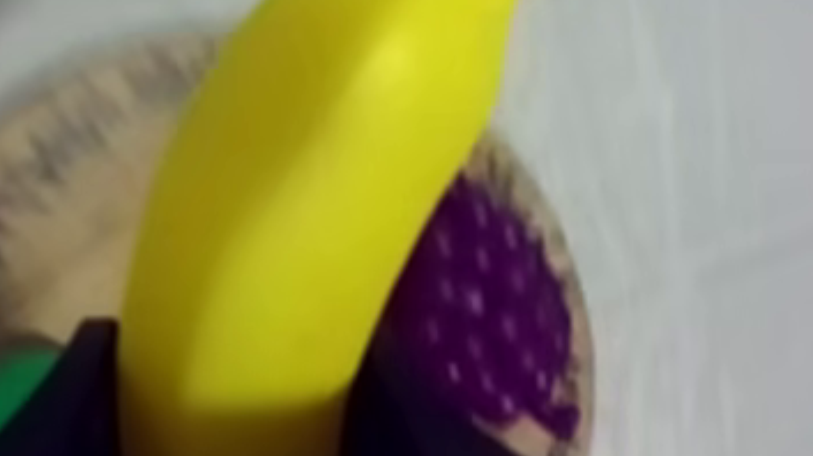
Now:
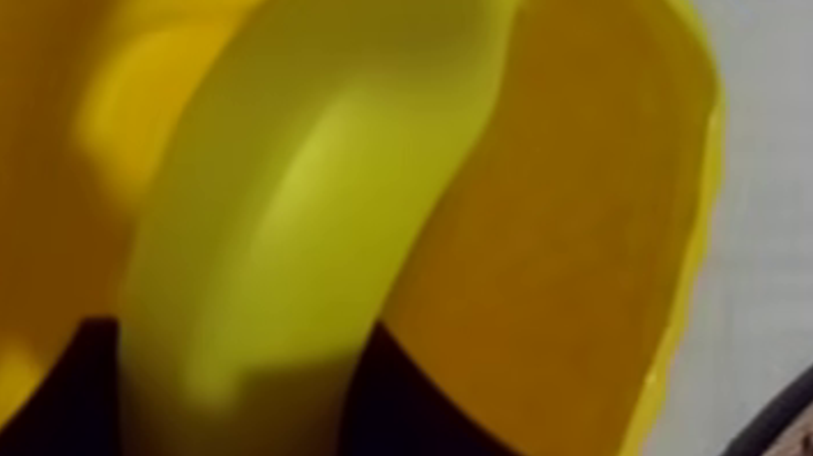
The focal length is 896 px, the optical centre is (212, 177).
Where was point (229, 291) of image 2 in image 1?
moved
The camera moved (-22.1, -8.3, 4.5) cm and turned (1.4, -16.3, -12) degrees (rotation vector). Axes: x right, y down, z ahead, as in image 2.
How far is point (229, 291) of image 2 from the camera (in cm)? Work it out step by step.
In image 1: it moved, so can't triangulate
Estimated depth ≈ 9.6 cm
